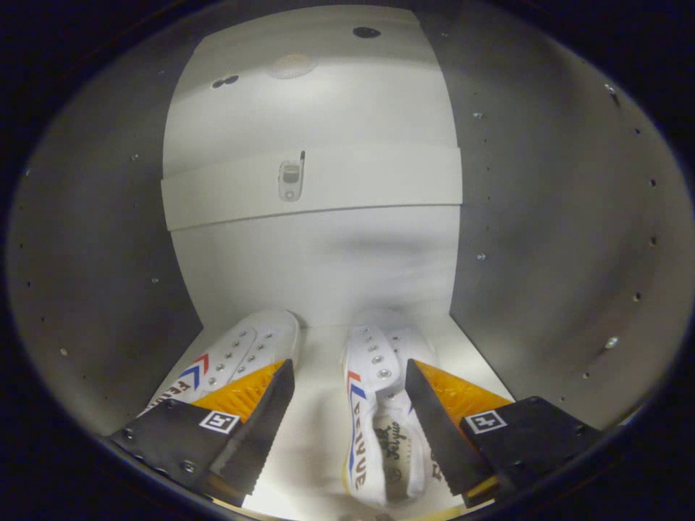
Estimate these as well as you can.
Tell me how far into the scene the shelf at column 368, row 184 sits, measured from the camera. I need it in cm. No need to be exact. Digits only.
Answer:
23
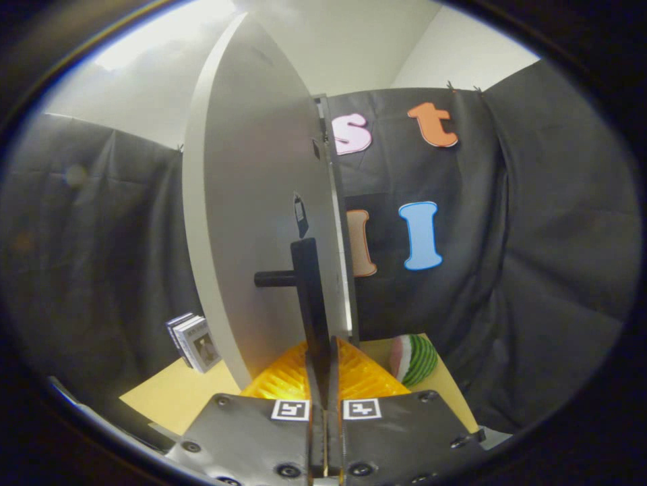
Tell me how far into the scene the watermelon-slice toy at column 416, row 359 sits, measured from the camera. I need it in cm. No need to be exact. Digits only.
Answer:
35
